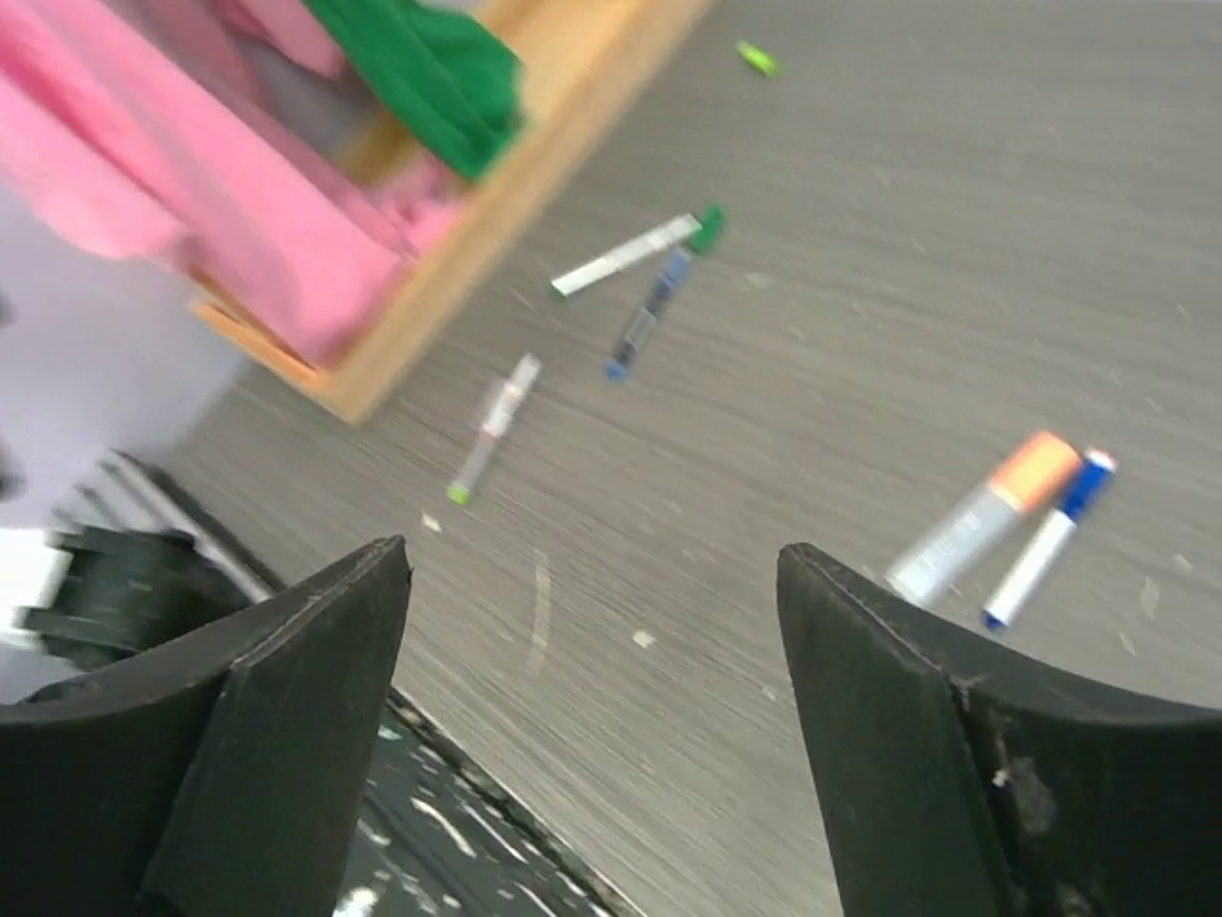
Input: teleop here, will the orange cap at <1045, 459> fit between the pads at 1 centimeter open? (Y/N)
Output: N.
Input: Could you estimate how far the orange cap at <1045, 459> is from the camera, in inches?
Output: Roughly 15.4 inches.
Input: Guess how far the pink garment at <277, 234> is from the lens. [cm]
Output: Close to 51.9 centimeters.
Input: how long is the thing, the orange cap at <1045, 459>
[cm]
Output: My estimate is 4.5 centimeters.
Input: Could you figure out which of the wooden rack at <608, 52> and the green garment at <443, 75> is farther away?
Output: The wooden rack is the more distant one.
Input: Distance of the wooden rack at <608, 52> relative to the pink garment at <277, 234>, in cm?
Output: Just about 34.5 centimeters.
